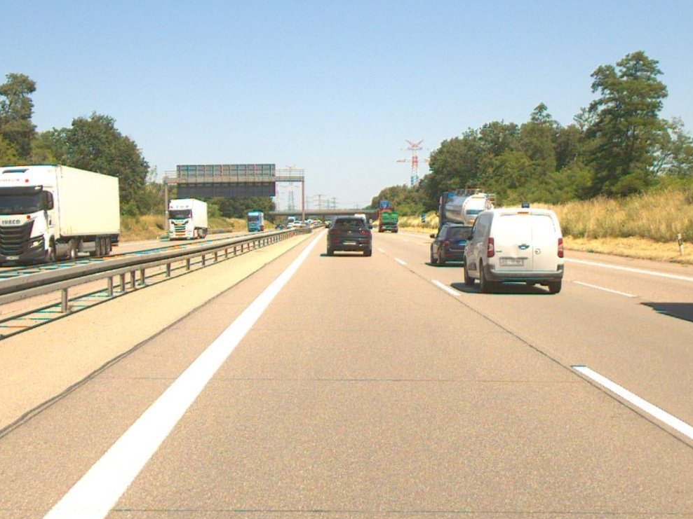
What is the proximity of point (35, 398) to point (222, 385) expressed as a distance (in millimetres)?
1712

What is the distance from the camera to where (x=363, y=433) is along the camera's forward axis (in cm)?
826

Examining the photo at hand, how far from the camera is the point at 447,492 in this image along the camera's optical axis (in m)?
6.48

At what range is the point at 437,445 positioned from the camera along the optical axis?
7936 millimetres

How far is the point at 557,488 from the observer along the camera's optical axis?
657 cm

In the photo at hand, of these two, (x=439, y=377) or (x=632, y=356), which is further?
(x=632, y=356)

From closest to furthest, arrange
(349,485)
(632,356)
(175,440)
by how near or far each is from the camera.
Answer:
1. (349,485)
2. (175,440)
3. (632,356)

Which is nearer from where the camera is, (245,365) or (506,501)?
(506,501)

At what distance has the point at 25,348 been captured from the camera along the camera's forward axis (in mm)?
13663

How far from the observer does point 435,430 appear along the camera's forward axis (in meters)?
8.40

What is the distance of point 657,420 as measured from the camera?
29.2ft

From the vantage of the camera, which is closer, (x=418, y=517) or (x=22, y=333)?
(x=418, y=517)

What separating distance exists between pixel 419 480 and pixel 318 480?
23.9 inches

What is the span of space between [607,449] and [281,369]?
15.4 feet

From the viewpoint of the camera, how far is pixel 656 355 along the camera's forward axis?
1316 centimetres

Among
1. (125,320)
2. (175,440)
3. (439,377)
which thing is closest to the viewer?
(175,440)

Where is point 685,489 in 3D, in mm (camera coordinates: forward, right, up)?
(6587, 1961, -1269)

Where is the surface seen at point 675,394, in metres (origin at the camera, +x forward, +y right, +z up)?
(10.23, 2.97, -1.16)

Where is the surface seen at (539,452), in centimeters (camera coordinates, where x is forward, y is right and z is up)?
(762, 129, -123)

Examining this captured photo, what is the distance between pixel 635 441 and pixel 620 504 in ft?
6.15

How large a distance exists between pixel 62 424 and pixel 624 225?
56615 mm

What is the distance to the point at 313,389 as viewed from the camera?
1034 cm

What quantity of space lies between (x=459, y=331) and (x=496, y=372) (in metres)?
4.28
